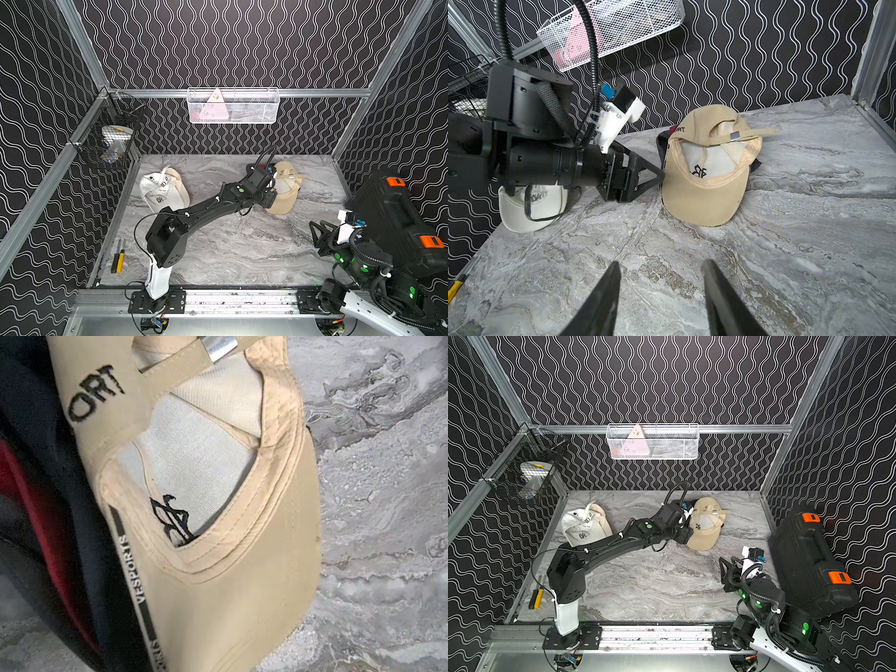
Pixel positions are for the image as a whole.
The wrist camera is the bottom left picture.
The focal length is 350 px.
How much farther off is the spot at pixel x=390, y=459 than the tan cap at x=233, y=581?
A) 12.7 centimeters B) 6.7 centimeters
A

How much farther off is the spot at pixel x=177, y=419 than the spot at pixel x=65, y=480?
A) 16.9 centimeters B) 7.1 centimeters C) 10.9 centimeters
C

How much farther off is the spot at pixel x=266, y=585 than the spot at pixel x=79, y=348?
A) 6.7 centimeters B) 13.3 centimeters C) 9.5 centimeters
C

